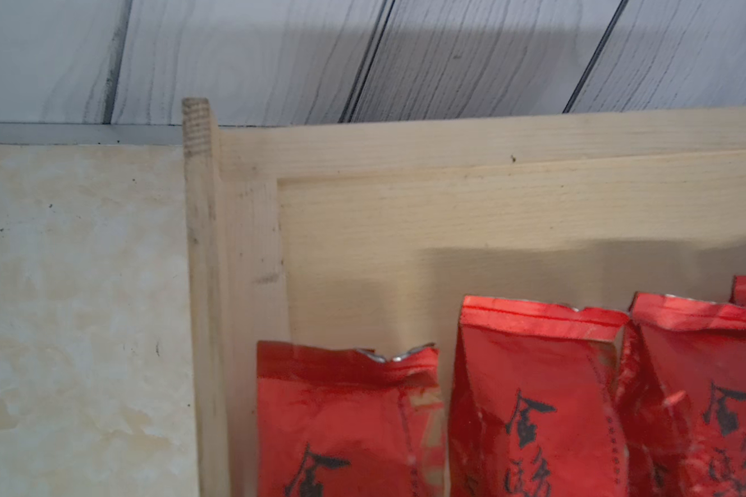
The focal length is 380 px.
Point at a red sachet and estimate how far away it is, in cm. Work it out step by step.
Pixel: (349, 408)
Endpoints: (259, 481), (443, 481)
Size in pixels = 443 − 259 = 184 px
Physical size ≈ 4.5 cm
Depth = focal length × physical size ÷ size in pixels = 380 × 4.5 ÷ 184 = 9.3 cm
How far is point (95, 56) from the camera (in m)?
0.276
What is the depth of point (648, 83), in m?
0.360
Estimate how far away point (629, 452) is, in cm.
12.6
